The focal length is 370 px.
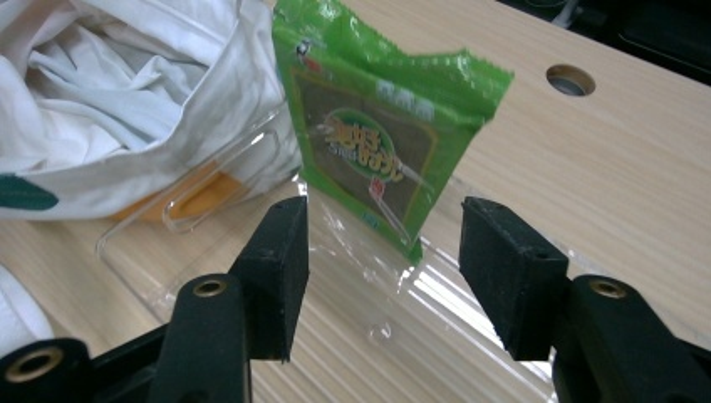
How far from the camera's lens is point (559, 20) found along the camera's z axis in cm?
137.8

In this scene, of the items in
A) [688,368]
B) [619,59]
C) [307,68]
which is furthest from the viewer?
[619,59]

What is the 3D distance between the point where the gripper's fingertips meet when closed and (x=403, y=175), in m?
0.09

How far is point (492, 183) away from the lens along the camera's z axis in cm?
30.0

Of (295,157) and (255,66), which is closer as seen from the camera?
(255,66)

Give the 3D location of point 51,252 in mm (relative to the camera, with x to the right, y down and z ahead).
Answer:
(-216, 37, 257)

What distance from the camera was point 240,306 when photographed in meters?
0.06

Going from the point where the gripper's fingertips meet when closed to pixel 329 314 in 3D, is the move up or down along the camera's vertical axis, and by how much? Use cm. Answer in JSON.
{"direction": "down", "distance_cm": 6.8}

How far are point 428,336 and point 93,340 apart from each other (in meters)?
0.21

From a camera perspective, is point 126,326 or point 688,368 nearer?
point 688,368

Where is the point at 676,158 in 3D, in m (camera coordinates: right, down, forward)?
(0.285, -0.038, 0.320)

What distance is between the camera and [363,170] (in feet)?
0.72

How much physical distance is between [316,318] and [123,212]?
141 mm

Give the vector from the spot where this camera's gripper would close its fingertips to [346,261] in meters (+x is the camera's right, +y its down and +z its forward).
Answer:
(-0.015, 0.036, 0.148)

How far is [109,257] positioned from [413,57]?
0.807 feet

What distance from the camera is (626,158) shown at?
0.32 m

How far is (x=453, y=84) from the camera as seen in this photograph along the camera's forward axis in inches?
5.49

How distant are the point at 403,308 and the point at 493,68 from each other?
0.16 m

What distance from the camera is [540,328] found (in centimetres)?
7.2

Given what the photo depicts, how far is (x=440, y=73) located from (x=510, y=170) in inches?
7.73

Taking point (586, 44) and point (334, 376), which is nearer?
point (334, 376)

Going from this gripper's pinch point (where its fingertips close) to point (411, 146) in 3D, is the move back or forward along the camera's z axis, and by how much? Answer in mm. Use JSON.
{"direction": "forward", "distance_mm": 62}

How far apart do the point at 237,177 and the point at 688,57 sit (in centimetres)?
92.3

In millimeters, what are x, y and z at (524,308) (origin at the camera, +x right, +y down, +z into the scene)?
(33, 21, 71)

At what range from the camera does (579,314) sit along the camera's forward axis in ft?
0.20

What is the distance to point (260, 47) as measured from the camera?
0.25 m

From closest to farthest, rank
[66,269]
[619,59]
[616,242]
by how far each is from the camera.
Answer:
1. [66,269]
2. [616,242]
3. [619,59]
